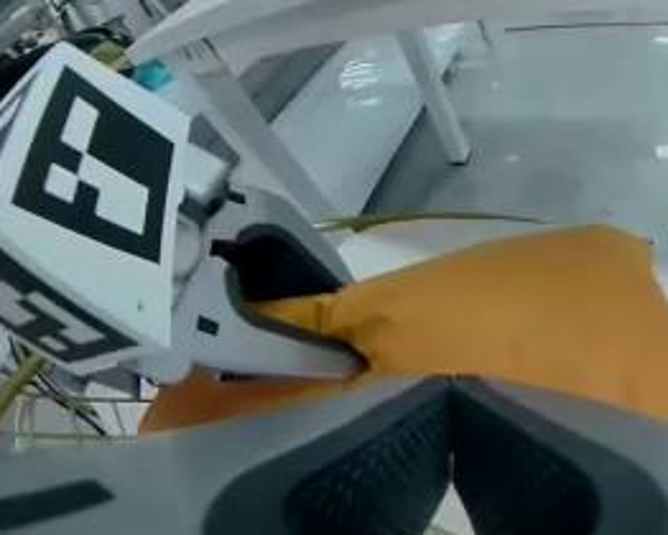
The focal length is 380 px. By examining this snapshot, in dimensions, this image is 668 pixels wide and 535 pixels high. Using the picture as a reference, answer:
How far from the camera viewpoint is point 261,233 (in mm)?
208

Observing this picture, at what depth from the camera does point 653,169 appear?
721 mm

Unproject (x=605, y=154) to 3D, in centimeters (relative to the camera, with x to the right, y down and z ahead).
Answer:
(72.0, -29.3, 82.6)

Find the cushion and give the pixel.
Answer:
[516,317]

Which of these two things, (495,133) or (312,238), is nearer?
(312,238)

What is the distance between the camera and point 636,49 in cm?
94.9

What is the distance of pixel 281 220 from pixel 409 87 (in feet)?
3.87

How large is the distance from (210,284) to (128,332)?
5.7cm

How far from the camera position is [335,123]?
1.30 m

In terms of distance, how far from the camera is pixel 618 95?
2.939ft

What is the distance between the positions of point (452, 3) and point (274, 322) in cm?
22.1

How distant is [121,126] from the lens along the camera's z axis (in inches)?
4.99

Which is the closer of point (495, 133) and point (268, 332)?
point (268, 332)

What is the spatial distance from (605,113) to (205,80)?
108.4cm

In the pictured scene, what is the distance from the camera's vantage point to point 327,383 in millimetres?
210

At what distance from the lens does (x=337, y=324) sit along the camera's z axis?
0.685 feet

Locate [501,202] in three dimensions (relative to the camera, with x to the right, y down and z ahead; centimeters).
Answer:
(43.6, -16.7, 94.0)

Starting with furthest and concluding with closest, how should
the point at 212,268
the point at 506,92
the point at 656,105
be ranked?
the point at 506,92, the point at 656,105, the point at 212,268
